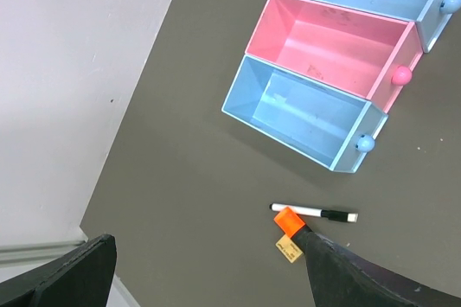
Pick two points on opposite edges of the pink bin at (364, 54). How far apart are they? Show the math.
Real span ≈ 18.1 cm
Edges: (264, 10), (411, 72)
Apparent span = √((411 - 264)² + (72 - 10)²) = 160 px
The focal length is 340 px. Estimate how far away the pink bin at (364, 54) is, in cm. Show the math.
Distance = focal length · real span / apparent span = 340 · 18.1 / 160 = 38.5 cm
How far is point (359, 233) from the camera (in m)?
0.39
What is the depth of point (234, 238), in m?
0.50
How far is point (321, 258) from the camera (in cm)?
12.6
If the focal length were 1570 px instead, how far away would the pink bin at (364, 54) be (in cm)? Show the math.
Distance = focal length · real span / apparent span = 1570 · 18.1 / 160 = 177.6 cm
